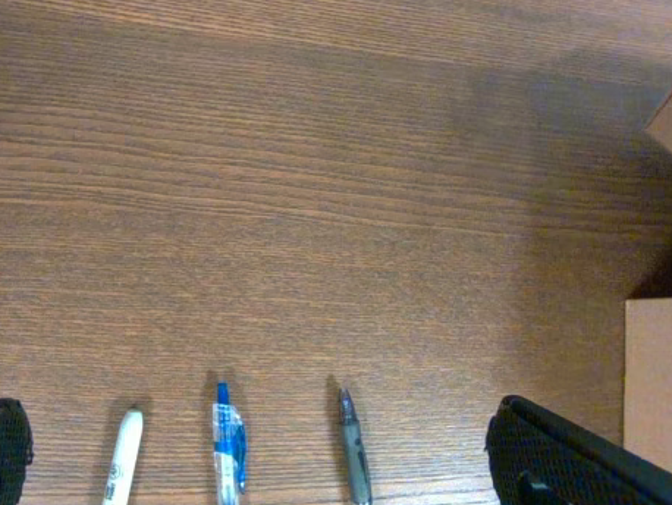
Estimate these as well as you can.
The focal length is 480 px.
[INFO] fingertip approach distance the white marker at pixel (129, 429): 9.9 centimeters
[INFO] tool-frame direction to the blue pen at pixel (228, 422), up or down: down
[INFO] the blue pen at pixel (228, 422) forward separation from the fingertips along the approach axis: 10.5 centimeters
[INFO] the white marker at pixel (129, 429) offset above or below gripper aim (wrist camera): down: 10.5 centimeters
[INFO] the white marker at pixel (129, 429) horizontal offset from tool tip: left: 6.6 centimeters
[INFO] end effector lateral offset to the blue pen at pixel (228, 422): left: 1.9 centimeters
